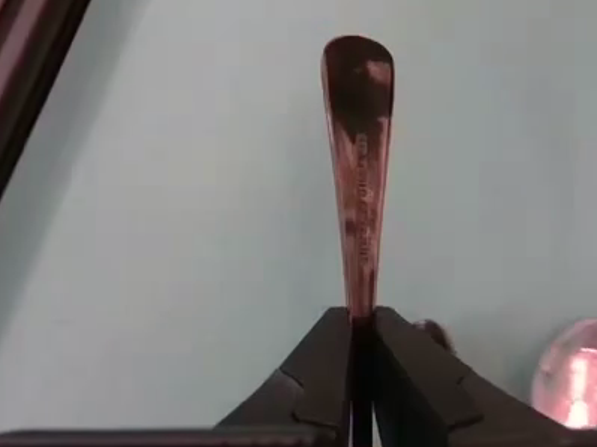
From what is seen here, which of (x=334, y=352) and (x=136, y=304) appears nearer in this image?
(x=334, y=352)

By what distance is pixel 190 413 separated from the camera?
0.14 m

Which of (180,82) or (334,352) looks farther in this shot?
(180,82)

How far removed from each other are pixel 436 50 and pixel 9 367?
0.17 meters

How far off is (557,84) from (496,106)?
2.1 centimetres

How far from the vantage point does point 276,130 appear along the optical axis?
6.12 inches

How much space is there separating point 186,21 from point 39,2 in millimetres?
46

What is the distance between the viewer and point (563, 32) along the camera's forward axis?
0.15 m

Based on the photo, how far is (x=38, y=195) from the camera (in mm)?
158

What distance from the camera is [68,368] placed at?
0.15m

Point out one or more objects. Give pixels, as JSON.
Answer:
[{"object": "dark metal spoon", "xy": [355, 165]}]

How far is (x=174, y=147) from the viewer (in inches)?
6.19

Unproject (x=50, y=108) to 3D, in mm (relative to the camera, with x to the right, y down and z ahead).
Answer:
(-81, -38, 162)

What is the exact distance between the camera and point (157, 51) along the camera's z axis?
0.532 feet

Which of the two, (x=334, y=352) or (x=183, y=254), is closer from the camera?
(x=334, y=352)

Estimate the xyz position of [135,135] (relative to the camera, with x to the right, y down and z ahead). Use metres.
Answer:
(-0.052, -0.028, 0.159)

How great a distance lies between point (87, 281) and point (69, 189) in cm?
3.0

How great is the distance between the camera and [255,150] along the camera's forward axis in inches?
6.11
